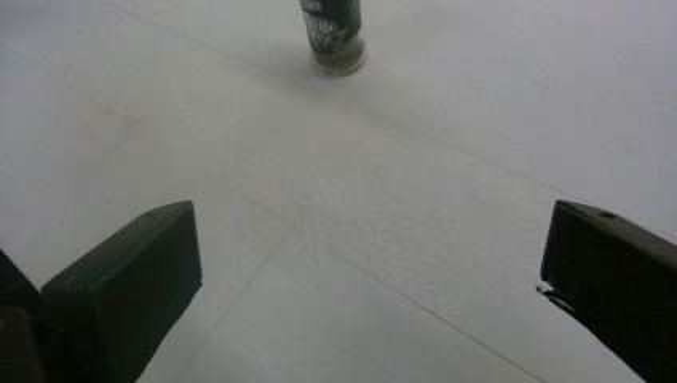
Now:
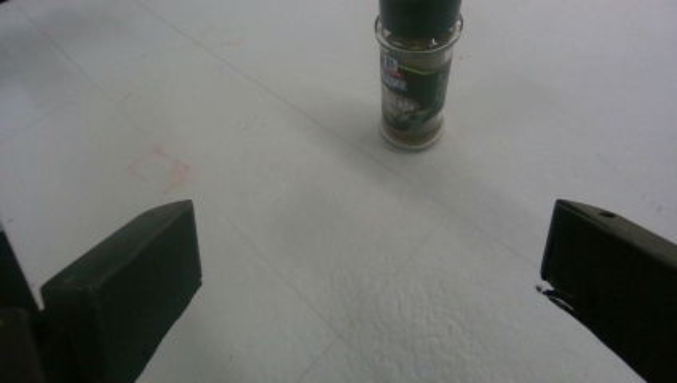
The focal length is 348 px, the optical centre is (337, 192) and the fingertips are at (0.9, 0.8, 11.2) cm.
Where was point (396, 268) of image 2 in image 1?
[337, 167]
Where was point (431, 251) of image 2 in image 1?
[366, 149]
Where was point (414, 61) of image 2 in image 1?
out of view
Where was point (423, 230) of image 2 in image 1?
[357, 134]
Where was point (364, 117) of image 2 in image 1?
[296, 54]
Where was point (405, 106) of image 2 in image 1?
[325, 28]
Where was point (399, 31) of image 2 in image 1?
out of view
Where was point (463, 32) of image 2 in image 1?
out of view
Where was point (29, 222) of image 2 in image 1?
out of view
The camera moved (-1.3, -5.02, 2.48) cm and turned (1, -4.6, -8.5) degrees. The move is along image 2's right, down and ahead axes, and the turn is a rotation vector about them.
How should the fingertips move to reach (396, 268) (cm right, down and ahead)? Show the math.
Match in image 1: (337, 167)
Lens distortion: small
Corrected for the turn = (337, 167) rotated by (-1, 4.6, 8.5) degrees = (368, 175)
Shift in y = 175 − 268 = -93 px
Pixels from centre = 175 − 192 = -17 px
Depth = (focal length × move down − pixels from centre × move ahead) ÷ shift = (348 × (-5.02) − (-17) × 2.48) ÷ (-93) = (-1746.96 − (-42.16)) ÷ (-93) = -1704.8 ÷ (-93) = 18.3 cm
Right of the camera = (x − centre x) × depth ÷ focal length = (396 − 337) × 18.3 ÷ 348 = 3.1 cm
Down from the camera = (y − centre y) × depth ÷ focal length = (268 − 192) × 18.3 ÷ 348 = 4.0 cm
From the fingertips = (right, down, depth) − fingertips = (3.1, 4.0, 18.3) − (0.9, 0.8, 11.2) = (2.2, 3.2, 7.1) cm
Is that point where the fingertips would close? no
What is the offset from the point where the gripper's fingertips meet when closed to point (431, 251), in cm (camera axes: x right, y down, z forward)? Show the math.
Match in image 1: (366, 149)
Lens distortion: small
Corrected for the turn = (366, 149) rotated by (-1, 4.6, 8.5) degrees = (400, 162)
Shift in y = 162 − 251 = -89 px
Pixels from centre = 162 − 192 = -30 px
Depth = (focal length × move down − pixels from centre × move ahead) ÷ shift = (348 × (-5.02) − (-30) × 2.48) ÷ (-89) = (-1746.96 − (-74.4)) ÷ (-89) = -1672.56 ÷ (-89) = 18.8 cm
Right of the camera = (x − centre x) × depth ÷ focal length = (431 − 337) × 18.8 ÷ 348 = 5.1 cm
Down from the camera = (y − centre y) × depth ÷ focal length = (251 − 192) × 18.8 ÷ 348 = 3.2 cm
From the fingertips = (right, down, depth) − fingertips = (5.1, 3.2, 18.8) − (0.9, 0.8, 11.2) = (4.2, 2.4, 7.6) cm
Is that point where the fingertips would close? no
